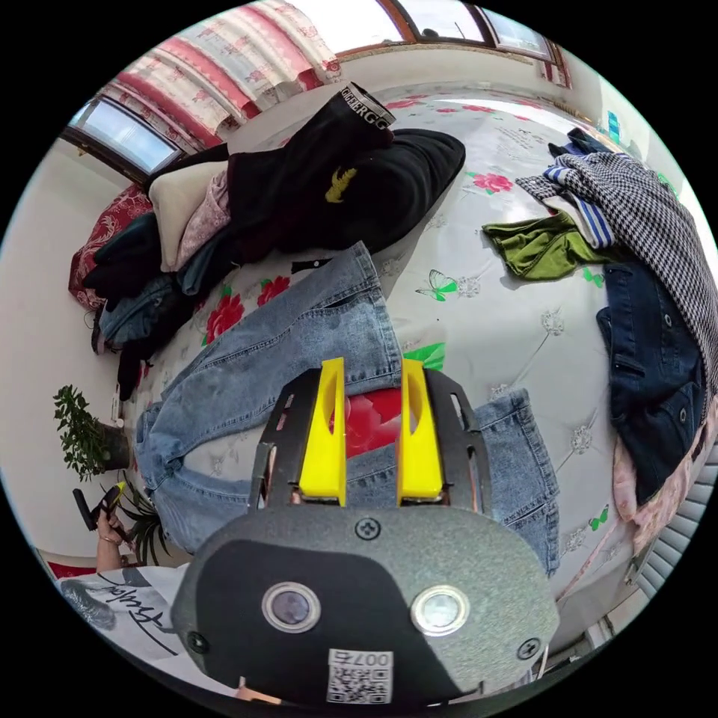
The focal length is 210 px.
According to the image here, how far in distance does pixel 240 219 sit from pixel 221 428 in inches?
15.20

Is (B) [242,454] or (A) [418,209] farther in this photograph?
(B) [242,454]

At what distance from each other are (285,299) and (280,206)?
156 mm

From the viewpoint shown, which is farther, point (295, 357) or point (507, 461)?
point (295, 357)

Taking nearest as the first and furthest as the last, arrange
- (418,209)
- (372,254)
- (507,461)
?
(507,461)
(418,209)
(372,254)

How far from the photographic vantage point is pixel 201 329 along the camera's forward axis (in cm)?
45.8

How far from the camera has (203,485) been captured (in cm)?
30.2

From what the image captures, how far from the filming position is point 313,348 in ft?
0.895

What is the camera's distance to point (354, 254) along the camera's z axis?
10.55 inches

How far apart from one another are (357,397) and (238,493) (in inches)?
10.15

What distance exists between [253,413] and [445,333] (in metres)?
0.309

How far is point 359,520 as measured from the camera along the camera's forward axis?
4.6 centimetres

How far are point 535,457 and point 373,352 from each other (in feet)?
0.749

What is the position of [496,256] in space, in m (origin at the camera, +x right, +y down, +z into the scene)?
(0.191, -0.157, 0.237)

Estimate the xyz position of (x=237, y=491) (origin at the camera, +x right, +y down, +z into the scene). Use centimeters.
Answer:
(-20.4, 20.3, 27.4)

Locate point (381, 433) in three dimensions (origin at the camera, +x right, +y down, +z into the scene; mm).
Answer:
(24, 80, 243)

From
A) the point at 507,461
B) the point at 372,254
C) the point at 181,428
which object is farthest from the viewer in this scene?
the point at 181,428

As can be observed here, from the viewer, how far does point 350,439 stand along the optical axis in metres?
0.254

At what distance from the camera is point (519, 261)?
0.210 metres

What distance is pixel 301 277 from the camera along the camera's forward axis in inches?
13.91

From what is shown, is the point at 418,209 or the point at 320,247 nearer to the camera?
the point at 418,209

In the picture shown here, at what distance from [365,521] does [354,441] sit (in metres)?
0.212

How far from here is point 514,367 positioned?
204 mm
